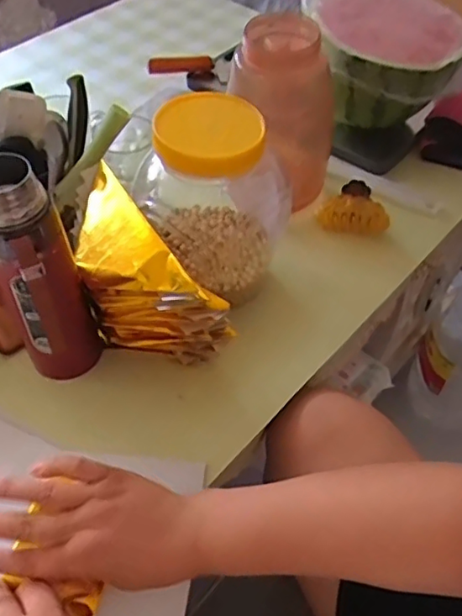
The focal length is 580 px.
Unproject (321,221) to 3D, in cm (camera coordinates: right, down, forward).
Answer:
(10.8, -10.3, 69.0)

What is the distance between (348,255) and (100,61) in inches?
21.65

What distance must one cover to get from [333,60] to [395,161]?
0.626 feet

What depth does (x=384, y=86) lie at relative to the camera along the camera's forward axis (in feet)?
2.22

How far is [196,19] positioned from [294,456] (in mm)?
838

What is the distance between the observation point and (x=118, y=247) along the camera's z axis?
50.7 centimetres

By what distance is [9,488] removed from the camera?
403mm

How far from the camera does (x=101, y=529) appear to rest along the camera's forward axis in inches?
15.65

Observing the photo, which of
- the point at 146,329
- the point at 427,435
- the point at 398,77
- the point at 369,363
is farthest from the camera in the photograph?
the point at 427,435

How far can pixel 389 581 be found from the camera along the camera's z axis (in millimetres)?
375

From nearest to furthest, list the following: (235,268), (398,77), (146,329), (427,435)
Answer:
(146,329)
(235,268)
(398,77)
(427,435)

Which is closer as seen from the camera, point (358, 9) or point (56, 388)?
point (56, 388)

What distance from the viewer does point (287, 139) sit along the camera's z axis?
25.56 inches

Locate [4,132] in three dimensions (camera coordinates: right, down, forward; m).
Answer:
(-0.216, -0.167, 0.561)

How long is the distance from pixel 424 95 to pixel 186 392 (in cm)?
45.3

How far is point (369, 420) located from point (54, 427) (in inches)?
11.79

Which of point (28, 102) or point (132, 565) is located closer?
point (132, 565)

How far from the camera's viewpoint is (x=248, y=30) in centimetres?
57.3

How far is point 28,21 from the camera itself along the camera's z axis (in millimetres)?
1407

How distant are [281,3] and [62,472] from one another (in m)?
1.24

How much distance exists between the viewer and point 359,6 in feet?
2.33

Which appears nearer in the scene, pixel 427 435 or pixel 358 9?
pixel 358 9

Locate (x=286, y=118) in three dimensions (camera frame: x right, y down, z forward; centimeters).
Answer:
(5.9, -20.4, 63.0)
